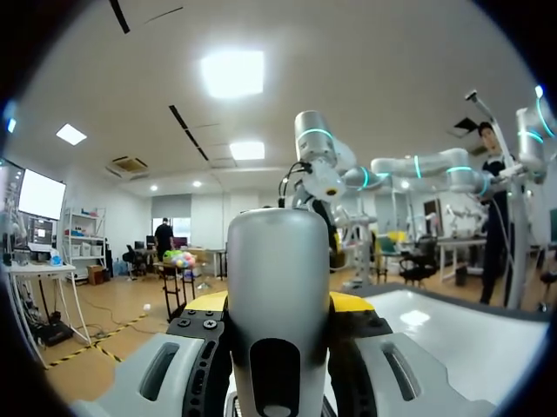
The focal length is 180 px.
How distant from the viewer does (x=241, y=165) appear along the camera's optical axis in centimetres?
385.4

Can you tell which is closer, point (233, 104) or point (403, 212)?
point (233, 104)

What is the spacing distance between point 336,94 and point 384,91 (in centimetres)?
62.9

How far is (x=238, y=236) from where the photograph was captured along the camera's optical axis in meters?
0.08

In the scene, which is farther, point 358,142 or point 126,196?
point 126,196

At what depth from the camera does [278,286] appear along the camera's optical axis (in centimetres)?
7.2

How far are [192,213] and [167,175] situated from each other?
136.3 cm

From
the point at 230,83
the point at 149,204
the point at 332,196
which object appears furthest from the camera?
the point at 149,204

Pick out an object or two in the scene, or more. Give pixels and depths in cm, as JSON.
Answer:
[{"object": "grey inspection probe", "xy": [278, 261], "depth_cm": 7.4}]

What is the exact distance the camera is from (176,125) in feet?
6.88

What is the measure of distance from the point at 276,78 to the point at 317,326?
2131 mm

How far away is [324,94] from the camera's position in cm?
184.4

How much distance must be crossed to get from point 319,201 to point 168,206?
543.0cm

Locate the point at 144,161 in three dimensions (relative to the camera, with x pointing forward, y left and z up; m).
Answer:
(2.863, 2.796, 1.092)

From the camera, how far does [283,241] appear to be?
0.247 ft

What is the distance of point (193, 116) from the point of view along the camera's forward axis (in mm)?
2012

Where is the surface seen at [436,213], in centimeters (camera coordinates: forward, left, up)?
(416.6, -466.6, 4.6)

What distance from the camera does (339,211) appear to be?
1568 millimetres
